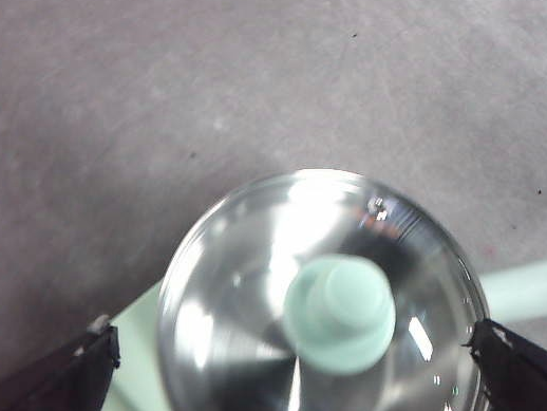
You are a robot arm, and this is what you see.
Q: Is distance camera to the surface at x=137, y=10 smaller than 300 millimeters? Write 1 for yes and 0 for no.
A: 0
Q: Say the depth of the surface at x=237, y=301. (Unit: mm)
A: 231
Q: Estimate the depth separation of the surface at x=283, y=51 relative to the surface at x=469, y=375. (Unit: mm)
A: 272
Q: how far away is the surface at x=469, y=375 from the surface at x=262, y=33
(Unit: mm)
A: 389
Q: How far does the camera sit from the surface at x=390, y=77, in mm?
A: 489
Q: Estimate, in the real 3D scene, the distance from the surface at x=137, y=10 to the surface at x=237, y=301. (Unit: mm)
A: 365
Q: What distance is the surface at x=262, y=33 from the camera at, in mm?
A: 493
